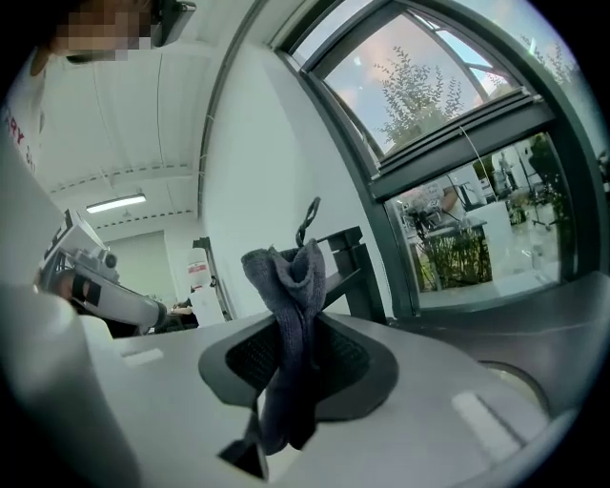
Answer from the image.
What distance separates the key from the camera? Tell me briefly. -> The camera can't see the key from here.
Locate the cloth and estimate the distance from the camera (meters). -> (287, 286), 0.090 m
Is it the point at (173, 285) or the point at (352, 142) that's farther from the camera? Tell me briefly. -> The point at (173, 285).
